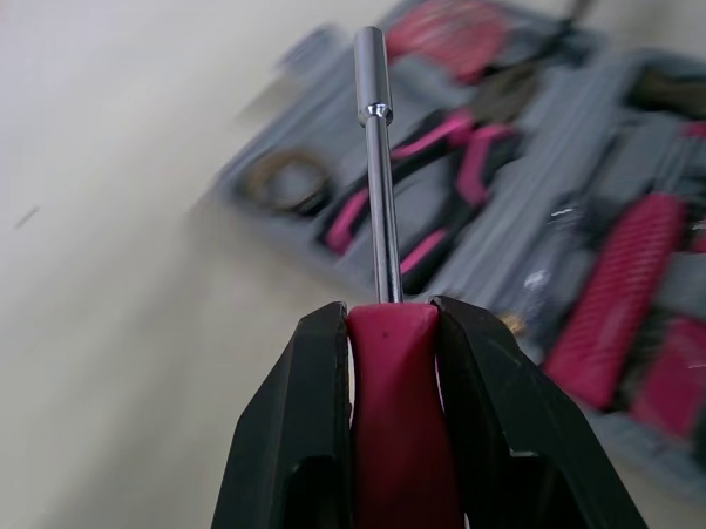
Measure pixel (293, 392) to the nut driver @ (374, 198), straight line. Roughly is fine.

6 centimeters

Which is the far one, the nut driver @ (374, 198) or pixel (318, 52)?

pixel (318, 52)

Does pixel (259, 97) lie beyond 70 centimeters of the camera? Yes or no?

no

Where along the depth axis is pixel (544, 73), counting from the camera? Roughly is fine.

23 centimeters

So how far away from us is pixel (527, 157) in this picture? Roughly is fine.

21 centimeters

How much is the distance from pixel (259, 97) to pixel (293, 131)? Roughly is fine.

5 centimeters

